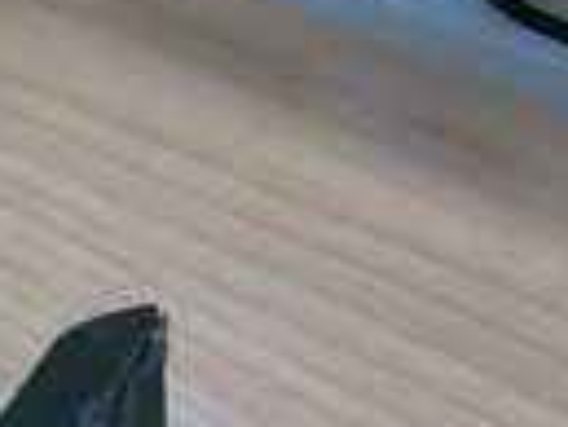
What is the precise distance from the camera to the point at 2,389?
0.191 meters

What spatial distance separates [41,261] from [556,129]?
0.126 metres

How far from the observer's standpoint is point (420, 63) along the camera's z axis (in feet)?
0.853

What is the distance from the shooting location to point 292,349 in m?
0.191

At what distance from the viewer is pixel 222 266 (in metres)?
0.210

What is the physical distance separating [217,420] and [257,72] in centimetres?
11.5

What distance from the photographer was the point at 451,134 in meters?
0.237

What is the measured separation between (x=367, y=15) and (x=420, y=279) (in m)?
0.097

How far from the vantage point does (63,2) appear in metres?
0.306

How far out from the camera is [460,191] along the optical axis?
0.221m

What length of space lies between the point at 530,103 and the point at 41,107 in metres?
0.129

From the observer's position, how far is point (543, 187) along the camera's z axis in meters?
0.218

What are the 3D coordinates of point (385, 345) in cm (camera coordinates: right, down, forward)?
(2.0, 2.6, 18.9)

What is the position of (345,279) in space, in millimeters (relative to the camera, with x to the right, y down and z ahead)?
(13, 14, 203)

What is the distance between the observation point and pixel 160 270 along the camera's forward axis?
21.2cm

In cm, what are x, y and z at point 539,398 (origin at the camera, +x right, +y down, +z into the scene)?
(4.8, 3.5, 17.5)

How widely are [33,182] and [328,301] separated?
8.6 centimetres

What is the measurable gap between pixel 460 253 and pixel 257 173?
0.055 metres
